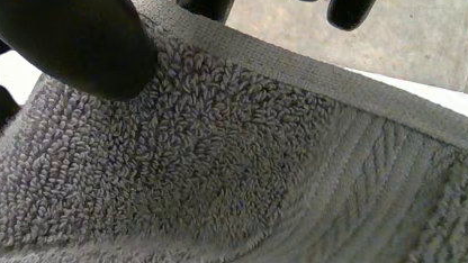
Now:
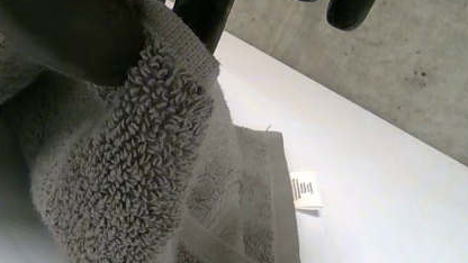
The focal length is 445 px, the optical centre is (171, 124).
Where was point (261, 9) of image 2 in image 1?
[436, 42]
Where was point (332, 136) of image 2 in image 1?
out of view
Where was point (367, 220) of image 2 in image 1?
out of view
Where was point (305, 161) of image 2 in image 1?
out of view
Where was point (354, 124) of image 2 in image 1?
out of view
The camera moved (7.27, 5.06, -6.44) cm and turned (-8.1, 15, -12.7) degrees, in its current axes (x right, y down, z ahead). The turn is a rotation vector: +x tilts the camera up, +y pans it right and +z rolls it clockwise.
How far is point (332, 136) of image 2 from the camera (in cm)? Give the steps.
Same point in image 1: out of view, so can't triangulate
Depth by eye ≈ 49.5 cm
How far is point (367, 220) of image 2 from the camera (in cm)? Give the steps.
Same point in image 1: out of view, so can't triangulate
Depth by eye ≈ 36.2 cm
